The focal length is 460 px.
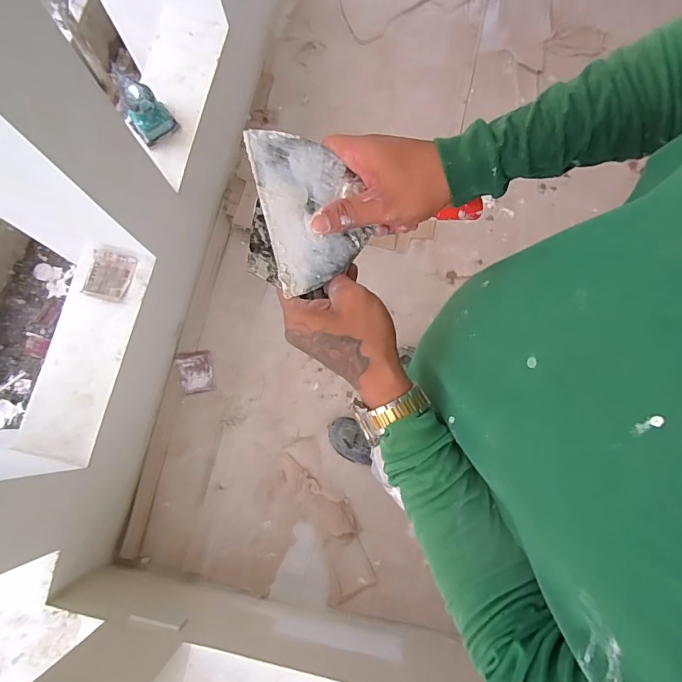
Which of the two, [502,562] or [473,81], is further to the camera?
[473,81]

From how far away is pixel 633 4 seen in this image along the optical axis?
1771mm

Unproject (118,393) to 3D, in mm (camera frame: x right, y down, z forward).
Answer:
(-656, 155, 1340)

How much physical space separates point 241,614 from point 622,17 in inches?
97.20

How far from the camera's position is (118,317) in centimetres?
117.7

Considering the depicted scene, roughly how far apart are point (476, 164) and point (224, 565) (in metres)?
1.38

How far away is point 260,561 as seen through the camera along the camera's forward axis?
54.41 inches

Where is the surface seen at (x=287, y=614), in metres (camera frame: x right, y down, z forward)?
(-0.150, 0.764, 1.270)

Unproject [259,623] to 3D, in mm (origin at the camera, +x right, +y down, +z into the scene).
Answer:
(-211, 733, 1180)

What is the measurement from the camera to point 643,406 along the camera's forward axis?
0.609 feet

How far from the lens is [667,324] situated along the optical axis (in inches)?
7.67

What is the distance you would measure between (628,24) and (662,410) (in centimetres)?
218.8

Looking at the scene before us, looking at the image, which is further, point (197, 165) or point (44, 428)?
point (197, 165)

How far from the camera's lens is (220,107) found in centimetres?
156.4

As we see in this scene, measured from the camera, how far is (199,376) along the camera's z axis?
1.48 m

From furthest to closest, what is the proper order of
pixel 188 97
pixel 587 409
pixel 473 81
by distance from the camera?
pixel 473 81
pixel 188 97
pixel 587 409

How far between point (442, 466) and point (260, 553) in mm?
1219

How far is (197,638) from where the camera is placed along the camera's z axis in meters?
1.04

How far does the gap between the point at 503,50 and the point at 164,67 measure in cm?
123.7

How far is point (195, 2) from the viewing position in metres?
1.31

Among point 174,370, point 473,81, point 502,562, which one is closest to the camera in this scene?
point 502,562

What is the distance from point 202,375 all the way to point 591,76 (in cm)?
133.8
